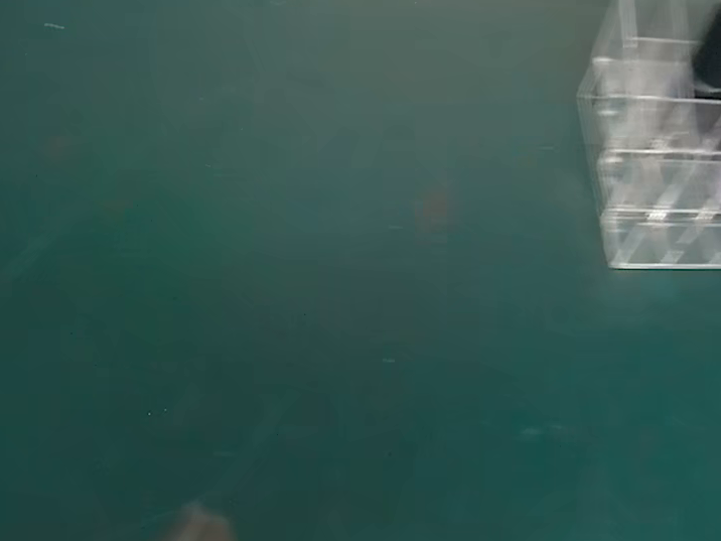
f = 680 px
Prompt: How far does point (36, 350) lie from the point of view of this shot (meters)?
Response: Looks like 0.272 m.

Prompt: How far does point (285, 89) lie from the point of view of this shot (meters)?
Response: Looks like 0.323 m.

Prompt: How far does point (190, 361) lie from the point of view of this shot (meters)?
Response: Looks like 0.270 m.

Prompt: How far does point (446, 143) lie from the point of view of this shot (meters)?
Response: Looks like 0.312 m.

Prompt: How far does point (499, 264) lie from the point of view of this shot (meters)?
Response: Looks like 0.286 m.

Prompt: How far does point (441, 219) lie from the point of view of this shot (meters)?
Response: Looks like 0.294 m.

